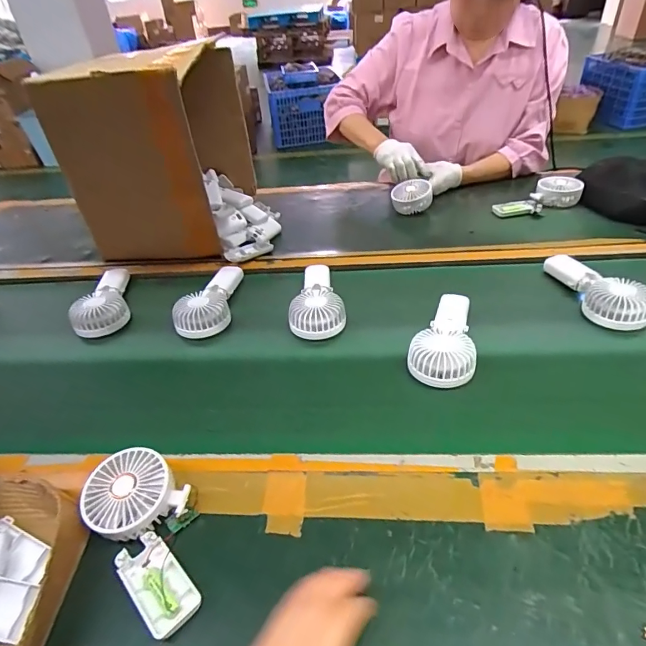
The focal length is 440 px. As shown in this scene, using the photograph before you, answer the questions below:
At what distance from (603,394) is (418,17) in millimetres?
948

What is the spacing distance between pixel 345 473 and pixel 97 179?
2.305 ft

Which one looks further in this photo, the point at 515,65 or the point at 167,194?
the point at 515,65

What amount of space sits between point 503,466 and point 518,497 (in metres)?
0.04

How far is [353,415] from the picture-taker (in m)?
0.61

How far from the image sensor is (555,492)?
0.44 metres

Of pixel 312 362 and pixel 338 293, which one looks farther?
pixel 338 293

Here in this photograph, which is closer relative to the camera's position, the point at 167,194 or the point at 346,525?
the point at 346,525

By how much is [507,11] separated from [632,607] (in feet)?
3.27

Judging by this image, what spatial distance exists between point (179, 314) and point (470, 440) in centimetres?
45.8

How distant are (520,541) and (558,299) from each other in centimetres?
41.2

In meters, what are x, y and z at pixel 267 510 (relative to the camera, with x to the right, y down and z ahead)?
(-0.059, 0.198, 0.462)

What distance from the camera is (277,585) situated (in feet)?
1.34

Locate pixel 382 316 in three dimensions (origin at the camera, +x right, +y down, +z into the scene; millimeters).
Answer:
(92, -10, 681)

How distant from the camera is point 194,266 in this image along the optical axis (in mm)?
857

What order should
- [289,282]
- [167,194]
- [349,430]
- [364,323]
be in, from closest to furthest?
1. [349,430]
2. [364,323]
3. [289,282]
4. [167,194]

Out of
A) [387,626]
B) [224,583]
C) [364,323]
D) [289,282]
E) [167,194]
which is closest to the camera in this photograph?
[387,626]

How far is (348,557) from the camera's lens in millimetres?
421

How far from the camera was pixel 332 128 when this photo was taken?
1139mm

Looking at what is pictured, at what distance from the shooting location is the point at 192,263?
0.86 m

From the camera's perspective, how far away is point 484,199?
980 mm

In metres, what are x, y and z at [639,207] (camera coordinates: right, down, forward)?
(0.605, -0.222, 0.837)

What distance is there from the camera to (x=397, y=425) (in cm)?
60.1
